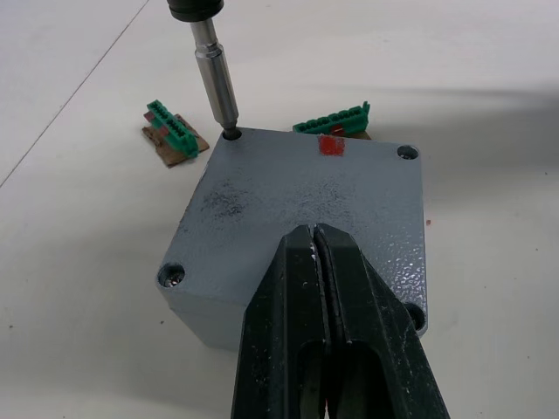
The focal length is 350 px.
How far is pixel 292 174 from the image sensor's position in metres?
0.117

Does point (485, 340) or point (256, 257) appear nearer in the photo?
point (256, 257)

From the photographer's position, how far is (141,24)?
11.68 inches

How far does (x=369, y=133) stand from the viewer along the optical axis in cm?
20.5

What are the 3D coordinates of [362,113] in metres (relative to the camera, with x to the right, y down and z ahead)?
(0.046, -0.053, 0.191)

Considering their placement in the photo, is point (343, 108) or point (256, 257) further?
point (343, 108)

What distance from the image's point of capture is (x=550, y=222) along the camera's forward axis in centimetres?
16.2

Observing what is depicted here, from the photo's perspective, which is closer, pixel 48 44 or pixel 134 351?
pixel 134 351

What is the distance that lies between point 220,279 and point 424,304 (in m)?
0.052

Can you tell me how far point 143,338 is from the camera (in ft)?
0.438

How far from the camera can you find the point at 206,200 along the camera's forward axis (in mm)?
112

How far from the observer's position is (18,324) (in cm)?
14.0

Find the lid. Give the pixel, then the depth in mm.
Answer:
[261, 200], 111 mm

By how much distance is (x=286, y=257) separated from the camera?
86mm

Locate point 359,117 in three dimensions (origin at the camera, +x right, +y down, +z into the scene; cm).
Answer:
(4.5, -5.1, 19.1)

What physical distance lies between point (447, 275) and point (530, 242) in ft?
0.152

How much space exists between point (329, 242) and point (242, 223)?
29 mm

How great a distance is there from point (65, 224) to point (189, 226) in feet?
0.336
